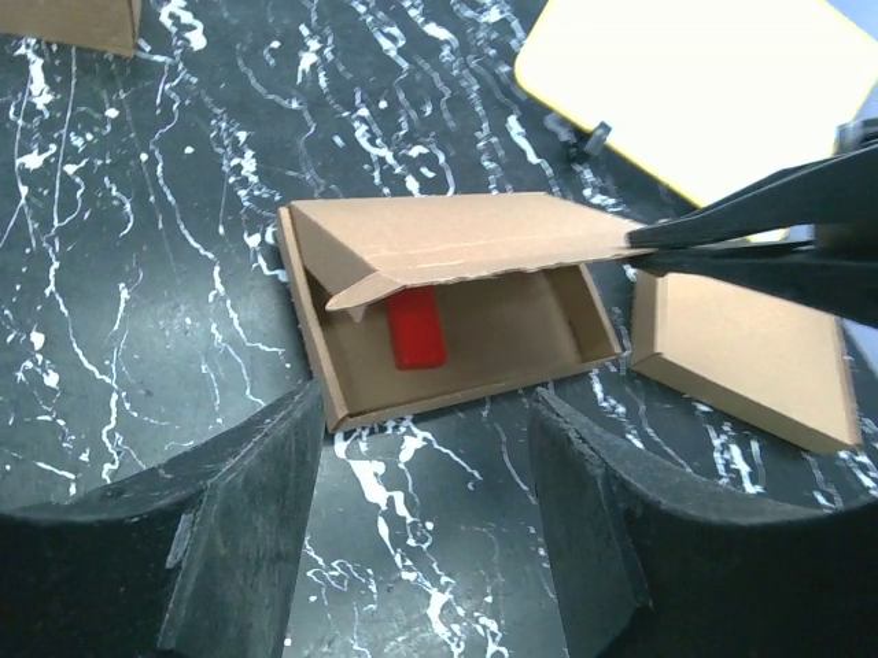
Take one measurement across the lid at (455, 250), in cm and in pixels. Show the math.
Physical size: about 16.1 cm
Edge pixels: (302, 256), (626, 245)
Size in the image = sqrt((626 - 302)^2 + (256 - 245)^2) = 324 px
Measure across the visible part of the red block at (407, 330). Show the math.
Physical size: about 3.2 cm
Edge pixels: (389, 334), (439, 324)
Size in the image = sqrt((439 - 389)^2 + (334 - 324)^2) = 51 px
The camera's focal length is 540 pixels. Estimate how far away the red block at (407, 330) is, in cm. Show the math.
Distance = focal length * physical size / size in the image = 540 * 3.2 / 51 = 33.9 cm
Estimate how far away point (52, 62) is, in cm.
32.7
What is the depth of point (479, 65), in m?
0.488
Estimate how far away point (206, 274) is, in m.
0.310
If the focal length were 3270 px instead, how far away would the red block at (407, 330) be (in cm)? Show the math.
Distance = focal length * physical size / size in the image = 3270 * 3.2 / 51 = 205.2 cm
